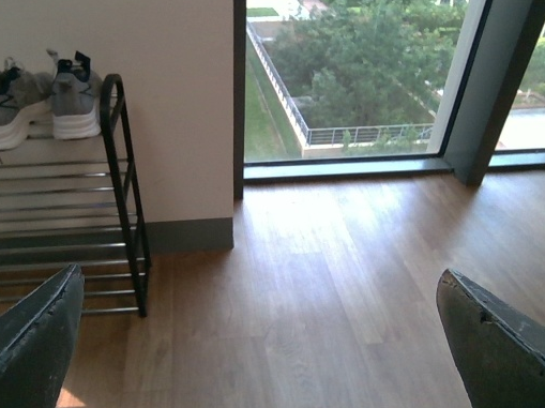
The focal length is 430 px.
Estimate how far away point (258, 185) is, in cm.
149.1
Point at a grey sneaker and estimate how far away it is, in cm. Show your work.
Location: (10, 97)
Endpoints: (10, 59), (10, 148)
Span in pixels = 148 - 59 = 89 px
Real span ≈ 15.1 cm
Depth = focal length × real span / span in pixels = 430 × 15.1 / 89 = 73.0 cm
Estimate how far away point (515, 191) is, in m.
1.50
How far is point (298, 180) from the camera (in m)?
1.51
